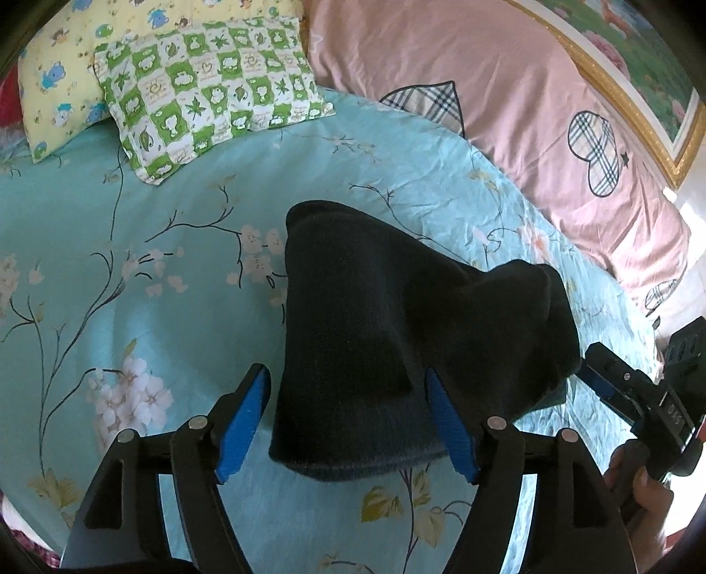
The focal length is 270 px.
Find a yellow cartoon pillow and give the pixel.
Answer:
[58,84]

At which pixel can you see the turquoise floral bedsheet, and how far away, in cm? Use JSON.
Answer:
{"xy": [133, 247], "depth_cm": 17.0}

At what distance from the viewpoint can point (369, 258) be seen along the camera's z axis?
14.4cm

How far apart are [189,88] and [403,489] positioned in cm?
43.5

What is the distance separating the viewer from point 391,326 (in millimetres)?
129

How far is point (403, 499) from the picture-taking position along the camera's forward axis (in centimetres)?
13.6

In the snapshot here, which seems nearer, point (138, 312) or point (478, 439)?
point (478, 439)

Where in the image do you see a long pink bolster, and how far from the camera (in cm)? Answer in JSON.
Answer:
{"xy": [530, 111], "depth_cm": 32.8}

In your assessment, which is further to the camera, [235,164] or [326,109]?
[326,109]

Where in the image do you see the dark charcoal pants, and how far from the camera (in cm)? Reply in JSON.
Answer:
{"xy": [388, 336], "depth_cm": 12.3}

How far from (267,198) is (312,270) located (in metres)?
0.155

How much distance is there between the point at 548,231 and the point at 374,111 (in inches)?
15.99

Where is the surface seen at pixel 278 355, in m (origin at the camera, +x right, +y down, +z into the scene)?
(-0.045, 0.038, 0.170)

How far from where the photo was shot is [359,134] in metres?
0.393

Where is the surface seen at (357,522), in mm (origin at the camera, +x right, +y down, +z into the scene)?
(6, 134, 120)

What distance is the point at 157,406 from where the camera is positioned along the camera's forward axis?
0.121 metres

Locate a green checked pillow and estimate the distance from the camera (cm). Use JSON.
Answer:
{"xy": [212, 88], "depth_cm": 23.2}

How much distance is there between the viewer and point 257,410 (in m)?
0.095

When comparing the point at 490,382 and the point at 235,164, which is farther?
the point at 235,164

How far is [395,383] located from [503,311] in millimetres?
99

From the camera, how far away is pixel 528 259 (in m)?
0.368

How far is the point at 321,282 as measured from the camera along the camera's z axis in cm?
13.1
